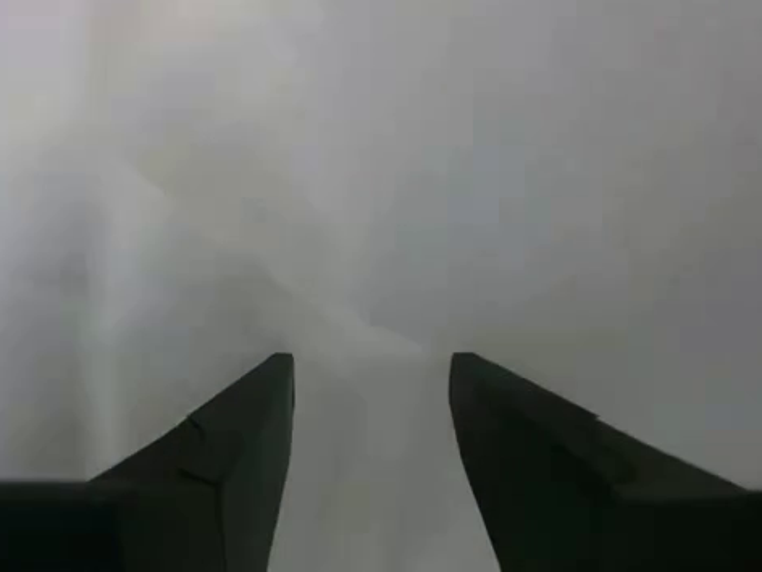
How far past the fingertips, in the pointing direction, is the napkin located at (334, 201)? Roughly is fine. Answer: Looks like 4 cm.
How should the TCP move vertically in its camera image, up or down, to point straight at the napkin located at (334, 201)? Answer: Move up in the image.
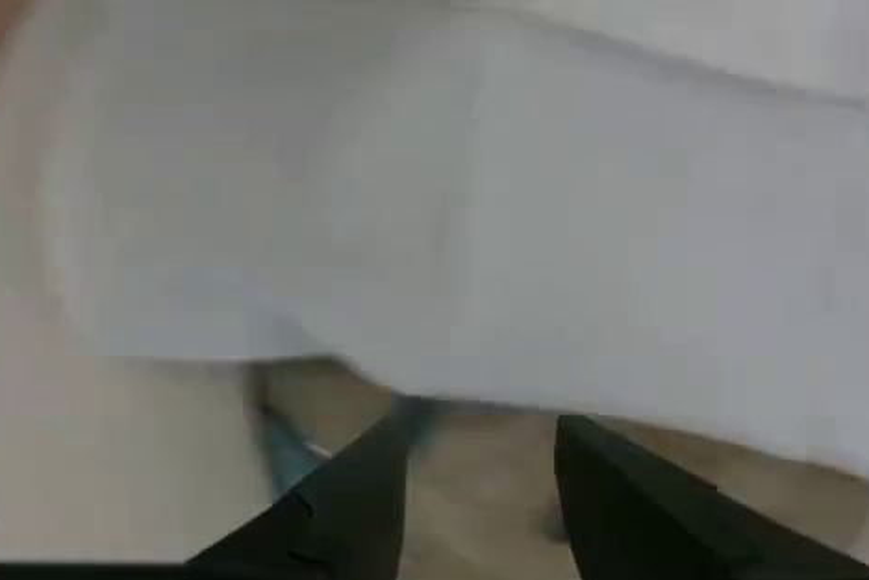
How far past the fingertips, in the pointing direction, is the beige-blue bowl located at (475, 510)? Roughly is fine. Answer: Looks like 7 cm.
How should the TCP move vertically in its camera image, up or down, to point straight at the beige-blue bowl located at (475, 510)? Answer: Move down in the image.
